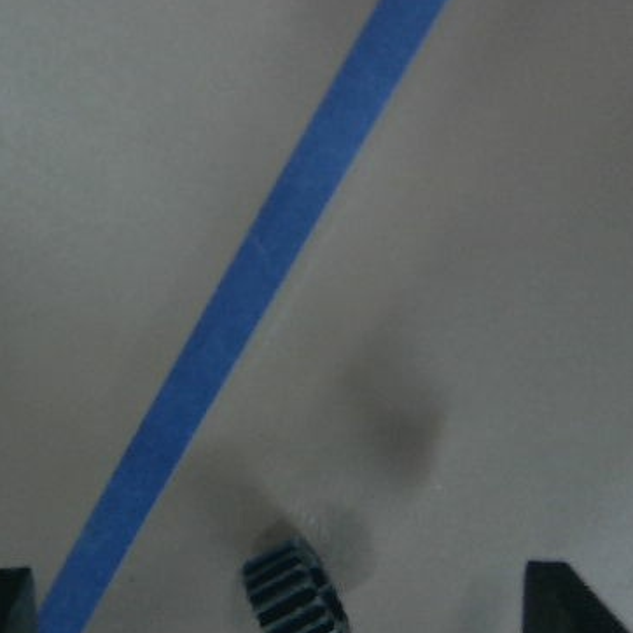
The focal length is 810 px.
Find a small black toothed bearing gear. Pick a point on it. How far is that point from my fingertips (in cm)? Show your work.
Where the fingertips would meet: at (273, 582), depth ≈ 16.0 cm
Small black toothed bearing gear: at (294, 598), depth ≈ 15.7 cm
Forward = object depth − fingertip depth = 15.7 − 16.0 = -0.3 cm
Right of the fingertips ≈ 0.4 cm
Down from the fingertips ≈ 0.2 cm
Straight-line distance = √(forward² + right² + down²) = √((-0.3)² + 0.4² + 0.2²) = 0.5 cm
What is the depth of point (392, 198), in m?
0.145
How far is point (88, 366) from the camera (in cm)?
15.2
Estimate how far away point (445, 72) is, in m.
0.139
